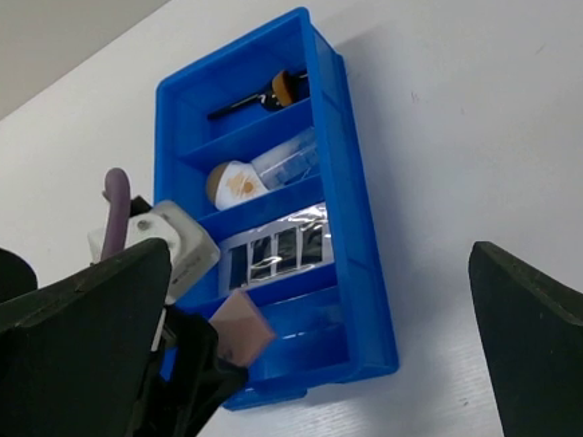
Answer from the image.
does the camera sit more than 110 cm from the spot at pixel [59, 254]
no
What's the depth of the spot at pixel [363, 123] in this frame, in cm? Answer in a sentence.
The spot at pixel [363, 123] is at a depth of 52.3 cm.
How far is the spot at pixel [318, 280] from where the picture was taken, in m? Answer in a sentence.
The spot at pixel [318, 280] has a depth from the camera of 0.475 m.
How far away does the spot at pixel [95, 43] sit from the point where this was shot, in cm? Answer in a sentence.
Along the camera's viewing axis, the spot at pixel [95, 43] is 86.0 cm out.
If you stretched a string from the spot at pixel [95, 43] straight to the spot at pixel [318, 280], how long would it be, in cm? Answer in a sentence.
The spot at pixel [318, 280] lies at a distance from the spot at pixel [95, 43] of about 61.5 cm.
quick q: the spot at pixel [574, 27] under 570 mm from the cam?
yes
